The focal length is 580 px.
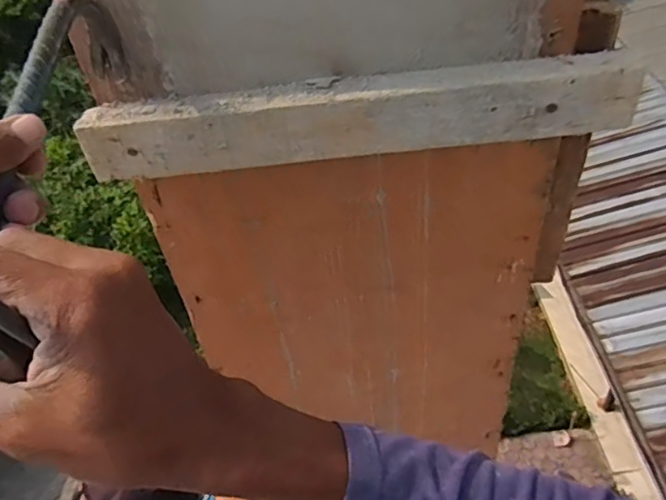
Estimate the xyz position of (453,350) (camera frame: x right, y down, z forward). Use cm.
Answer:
(15.3, 12.7, 73.6)

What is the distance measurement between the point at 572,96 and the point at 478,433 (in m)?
0.589

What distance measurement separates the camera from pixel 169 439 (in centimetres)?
24.3

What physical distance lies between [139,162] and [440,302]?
1.207 feet

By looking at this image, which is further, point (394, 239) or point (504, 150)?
point (394, 239)

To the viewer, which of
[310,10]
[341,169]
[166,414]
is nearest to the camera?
[166,414]

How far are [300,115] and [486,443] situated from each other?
633 mm

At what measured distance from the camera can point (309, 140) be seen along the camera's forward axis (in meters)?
0.480

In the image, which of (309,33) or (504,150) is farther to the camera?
(504,150)

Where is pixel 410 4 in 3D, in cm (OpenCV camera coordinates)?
(5.9, -18.4, 43.7)

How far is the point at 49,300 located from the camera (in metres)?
0.218

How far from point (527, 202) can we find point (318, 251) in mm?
217

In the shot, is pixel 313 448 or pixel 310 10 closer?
pixel 313 448

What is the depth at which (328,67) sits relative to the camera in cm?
47.3

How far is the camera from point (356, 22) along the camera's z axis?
1.465 ft

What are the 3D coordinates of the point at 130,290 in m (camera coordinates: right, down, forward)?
(-0.085, 0.017, 0.242)

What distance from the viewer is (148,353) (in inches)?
9.35

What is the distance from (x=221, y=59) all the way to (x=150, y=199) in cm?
16.3

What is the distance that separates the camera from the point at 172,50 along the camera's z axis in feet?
1.504

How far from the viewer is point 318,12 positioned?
1.446ft

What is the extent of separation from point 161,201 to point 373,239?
21.6 cm

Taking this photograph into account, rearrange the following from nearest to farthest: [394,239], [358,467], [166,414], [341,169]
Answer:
[166,414], [358,467], [341,169], [394,239]

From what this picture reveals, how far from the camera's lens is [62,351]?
0.222m
